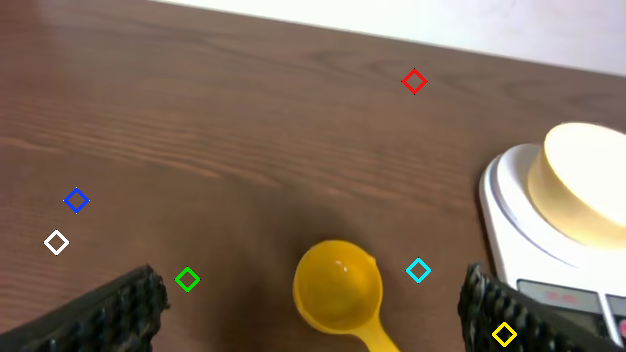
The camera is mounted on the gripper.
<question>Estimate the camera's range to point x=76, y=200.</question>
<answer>27.7 cm</answer>
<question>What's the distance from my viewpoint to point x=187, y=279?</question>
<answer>24.5 cm</answer>
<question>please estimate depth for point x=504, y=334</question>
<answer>7.9 cm</answer>
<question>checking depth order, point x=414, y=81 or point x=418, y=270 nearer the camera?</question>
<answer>point x=418, y=270</answer>
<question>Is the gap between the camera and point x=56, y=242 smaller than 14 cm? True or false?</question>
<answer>false</answer>
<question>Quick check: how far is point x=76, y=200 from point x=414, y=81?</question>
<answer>42.4 cm</answer>
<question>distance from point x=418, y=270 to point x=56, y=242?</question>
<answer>29.7 cm</answer>
